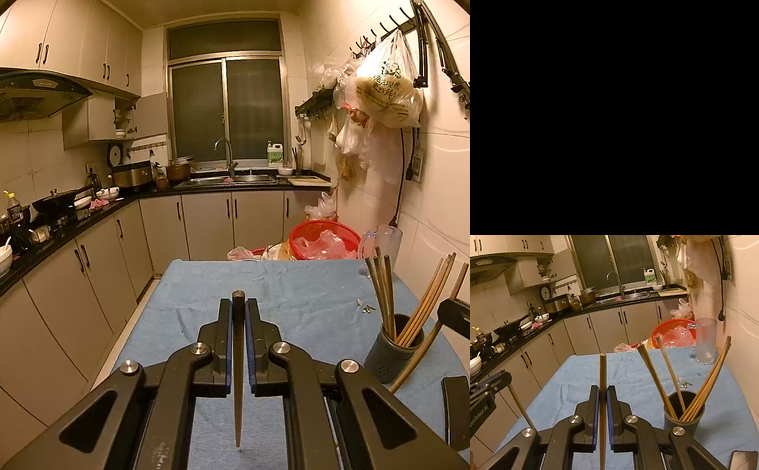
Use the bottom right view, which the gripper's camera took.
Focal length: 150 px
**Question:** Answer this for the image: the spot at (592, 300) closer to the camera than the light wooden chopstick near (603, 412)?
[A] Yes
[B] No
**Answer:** [B] No

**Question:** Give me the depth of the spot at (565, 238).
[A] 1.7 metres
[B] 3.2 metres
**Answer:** [A] 1.7 metres

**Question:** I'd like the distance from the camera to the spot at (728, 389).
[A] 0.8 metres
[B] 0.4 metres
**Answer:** [B] 0.4 metres

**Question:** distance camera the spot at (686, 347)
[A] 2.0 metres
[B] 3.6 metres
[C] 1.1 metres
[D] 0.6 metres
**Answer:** [D] 0.6 metres

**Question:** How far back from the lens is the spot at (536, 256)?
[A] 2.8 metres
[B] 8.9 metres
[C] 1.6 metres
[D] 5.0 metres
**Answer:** [C] 1.6 metres

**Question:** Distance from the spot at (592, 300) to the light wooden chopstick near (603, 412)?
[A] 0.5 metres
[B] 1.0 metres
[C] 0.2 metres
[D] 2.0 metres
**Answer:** [D] 2.0 metres

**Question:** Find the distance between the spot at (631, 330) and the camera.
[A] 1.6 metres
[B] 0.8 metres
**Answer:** [A] 1.6 metres

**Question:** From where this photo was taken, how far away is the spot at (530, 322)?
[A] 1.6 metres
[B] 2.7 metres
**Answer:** [A] 1.6 metres

